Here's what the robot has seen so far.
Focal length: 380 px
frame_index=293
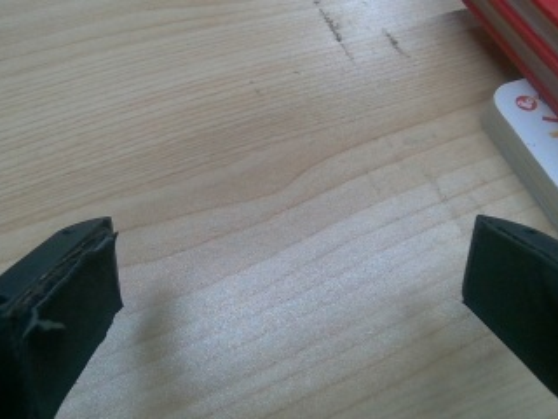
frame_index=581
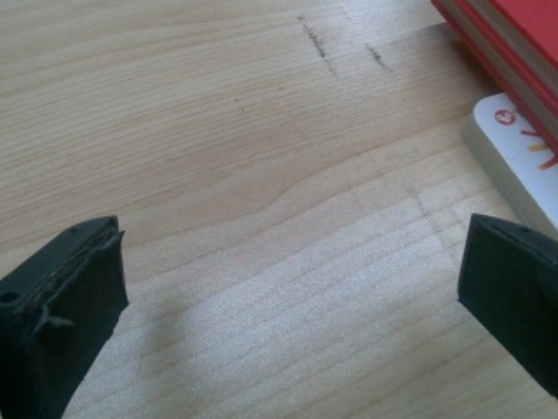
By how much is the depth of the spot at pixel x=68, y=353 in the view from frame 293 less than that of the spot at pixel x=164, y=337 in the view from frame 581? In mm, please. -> 44 mm.
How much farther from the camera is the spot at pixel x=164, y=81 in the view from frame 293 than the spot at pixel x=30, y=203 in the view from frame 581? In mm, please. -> 22 mm.
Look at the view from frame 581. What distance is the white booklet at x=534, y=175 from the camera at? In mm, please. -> Around 125 mm.
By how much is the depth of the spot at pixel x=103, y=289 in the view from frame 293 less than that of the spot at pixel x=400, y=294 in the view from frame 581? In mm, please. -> 40 mm.
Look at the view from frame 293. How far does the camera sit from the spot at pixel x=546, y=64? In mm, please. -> Around 130 mm.
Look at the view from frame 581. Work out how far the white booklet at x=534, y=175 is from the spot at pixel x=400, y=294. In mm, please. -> Around 58 mm.
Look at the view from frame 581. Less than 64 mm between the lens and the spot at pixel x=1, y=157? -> Nope.
